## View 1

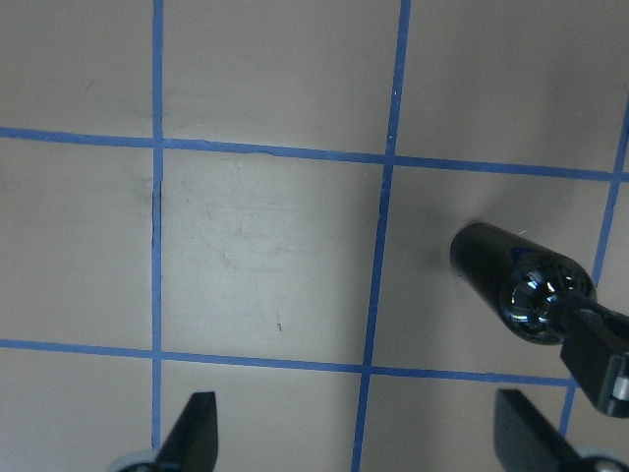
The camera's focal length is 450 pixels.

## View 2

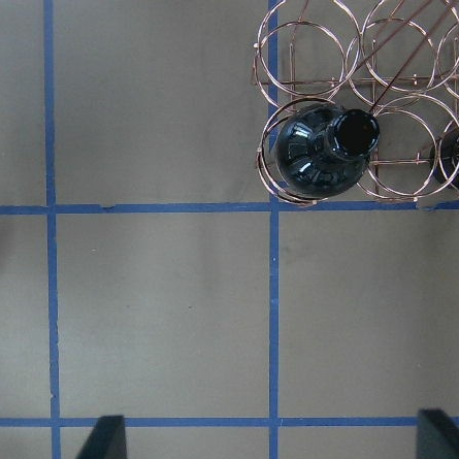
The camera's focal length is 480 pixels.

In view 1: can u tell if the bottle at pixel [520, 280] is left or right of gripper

Right!

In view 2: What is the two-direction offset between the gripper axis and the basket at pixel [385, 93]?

Correction is 14.8 centimeters to the right and 18.8 centimeters up.

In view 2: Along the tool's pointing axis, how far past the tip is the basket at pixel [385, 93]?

36.0 centimeters along the approach axis.

